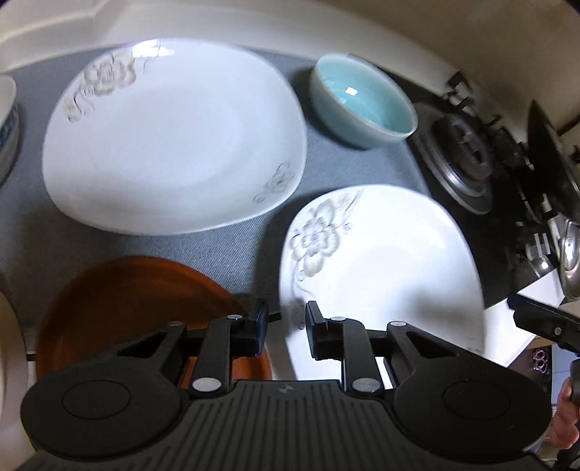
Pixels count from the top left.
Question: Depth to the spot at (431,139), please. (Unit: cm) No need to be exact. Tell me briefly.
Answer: Roughly 33 cm.

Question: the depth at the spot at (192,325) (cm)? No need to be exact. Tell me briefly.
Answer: Roughly 15 cm from the viewpoint.

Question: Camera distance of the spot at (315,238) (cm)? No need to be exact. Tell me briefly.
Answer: 19 cm.

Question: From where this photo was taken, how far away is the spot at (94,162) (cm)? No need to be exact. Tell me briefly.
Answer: 15 cm.

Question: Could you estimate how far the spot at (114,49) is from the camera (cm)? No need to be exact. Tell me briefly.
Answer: Roughly 16 cm.

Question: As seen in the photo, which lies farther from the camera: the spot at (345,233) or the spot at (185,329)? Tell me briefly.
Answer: The spot at (345,233).

